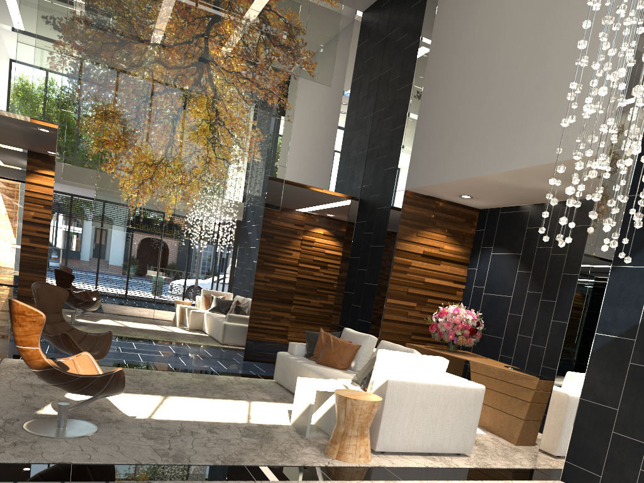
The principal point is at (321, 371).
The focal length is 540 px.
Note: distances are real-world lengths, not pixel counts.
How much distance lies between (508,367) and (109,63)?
5722 millimetres

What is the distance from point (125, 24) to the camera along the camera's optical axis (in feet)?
20.1

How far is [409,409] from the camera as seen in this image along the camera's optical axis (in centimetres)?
459

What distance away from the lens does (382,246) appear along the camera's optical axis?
7.86m

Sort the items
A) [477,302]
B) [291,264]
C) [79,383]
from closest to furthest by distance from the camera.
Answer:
[79,383]
[477,302]
[291,264]

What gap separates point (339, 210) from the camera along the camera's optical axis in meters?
10.4

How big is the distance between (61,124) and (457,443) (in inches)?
217

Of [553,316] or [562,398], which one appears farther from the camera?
[553,316]

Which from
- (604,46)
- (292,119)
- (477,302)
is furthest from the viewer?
(477,302)

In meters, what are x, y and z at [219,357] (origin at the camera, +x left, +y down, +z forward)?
(1.57, -0.22, 8.28)

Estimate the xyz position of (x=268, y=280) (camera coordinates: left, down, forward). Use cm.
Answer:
(112, -190, 1134)

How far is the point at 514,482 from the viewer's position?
14.5ft

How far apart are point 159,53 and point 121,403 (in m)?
4.25

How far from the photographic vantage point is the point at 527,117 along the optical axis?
214 inches

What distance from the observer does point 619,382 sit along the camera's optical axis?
14.0 feet

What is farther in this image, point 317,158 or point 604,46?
point 317,158

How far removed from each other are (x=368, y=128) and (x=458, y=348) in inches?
146

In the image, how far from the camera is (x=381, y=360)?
4.70m

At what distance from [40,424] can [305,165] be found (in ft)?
19.0

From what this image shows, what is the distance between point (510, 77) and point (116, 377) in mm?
5012

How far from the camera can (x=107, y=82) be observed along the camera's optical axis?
20.3 ft

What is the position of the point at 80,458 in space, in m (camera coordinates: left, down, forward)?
(1.54, 0.55, 3.46)

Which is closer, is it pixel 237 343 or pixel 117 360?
pixel 117 360
